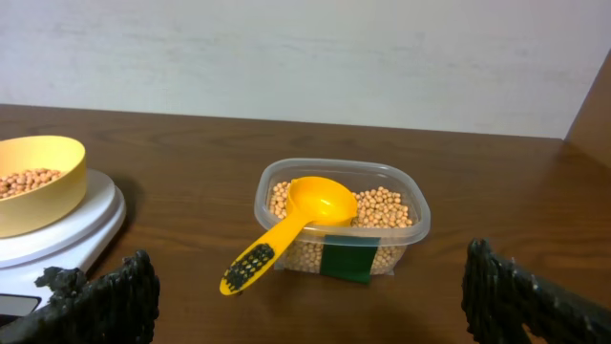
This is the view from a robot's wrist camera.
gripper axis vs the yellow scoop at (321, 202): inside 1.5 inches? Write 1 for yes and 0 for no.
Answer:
0
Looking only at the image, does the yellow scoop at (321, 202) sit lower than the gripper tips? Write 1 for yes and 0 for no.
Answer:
0
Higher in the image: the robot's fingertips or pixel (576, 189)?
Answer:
pixel (576, 189)
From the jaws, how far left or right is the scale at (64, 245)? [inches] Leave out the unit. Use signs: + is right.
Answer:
-8.3
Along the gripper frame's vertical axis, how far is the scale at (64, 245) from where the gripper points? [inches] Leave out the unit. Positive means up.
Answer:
-4.0
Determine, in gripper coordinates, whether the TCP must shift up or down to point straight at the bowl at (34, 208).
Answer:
down
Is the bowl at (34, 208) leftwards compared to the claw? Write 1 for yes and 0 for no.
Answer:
1
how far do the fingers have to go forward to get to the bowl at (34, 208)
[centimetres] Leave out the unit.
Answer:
14.5
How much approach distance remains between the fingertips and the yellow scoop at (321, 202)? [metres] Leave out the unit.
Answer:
0.184
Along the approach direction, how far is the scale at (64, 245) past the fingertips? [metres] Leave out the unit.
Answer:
0.145
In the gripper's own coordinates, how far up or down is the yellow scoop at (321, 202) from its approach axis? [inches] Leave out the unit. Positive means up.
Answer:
-3.1
